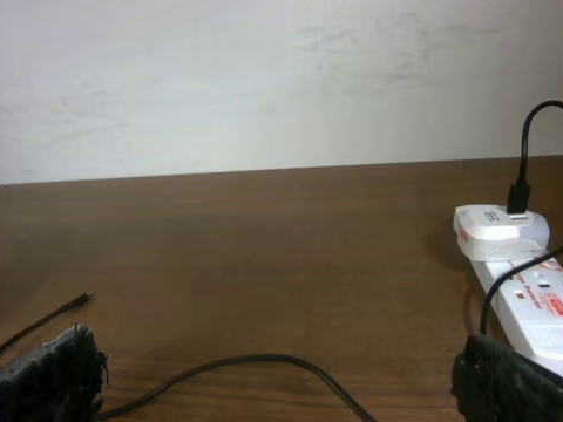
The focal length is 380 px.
What's the distance from the claw tips to the white adapter @ x=500, y=236? No need to be exact. Tell me briefly.
=> 12 in in a straight line.
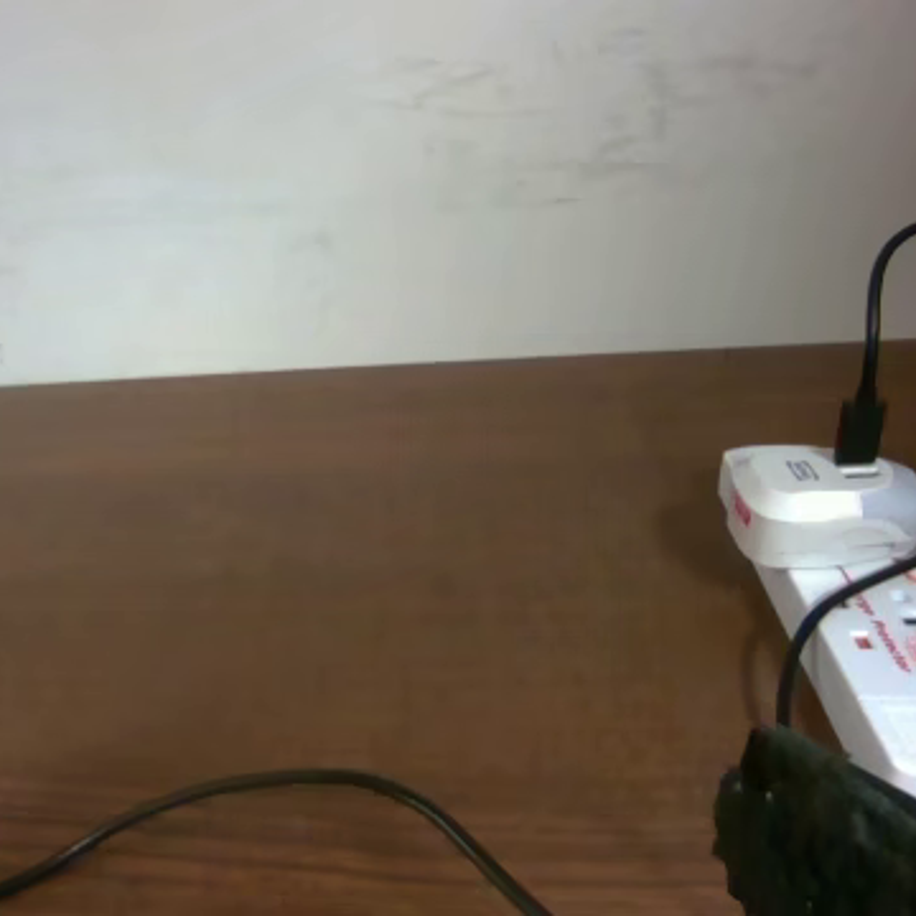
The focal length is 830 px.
What's the distance from the claw tips to the white adapter @ x=820, y=512? No need to be exact. Tell me briefly.
=> 12 in in a straight line.
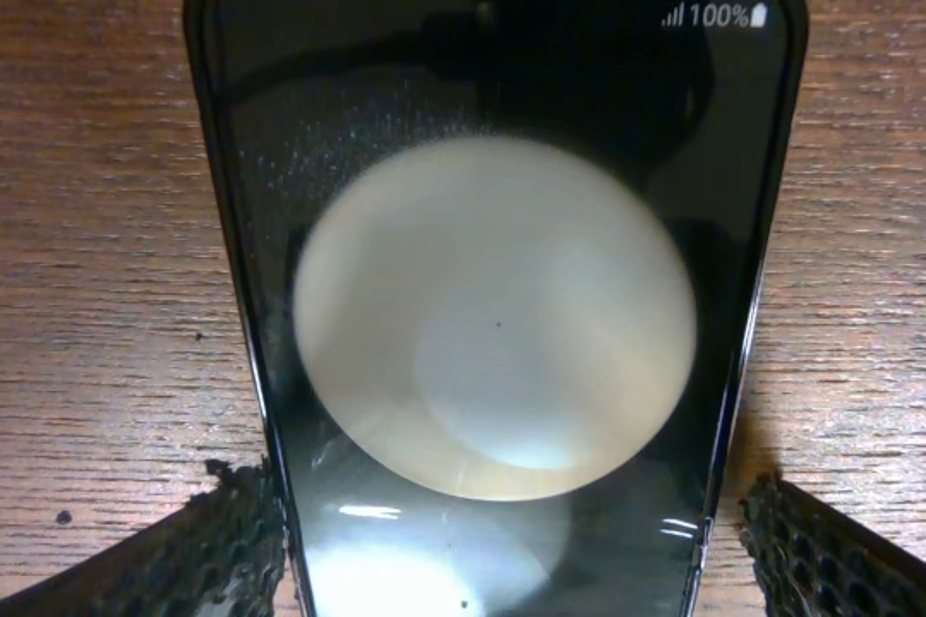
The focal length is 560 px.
What's the distance from the claw tips to the black phone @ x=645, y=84? No need to be exact. Tell me briefly.
=> 3 in in a straight line.
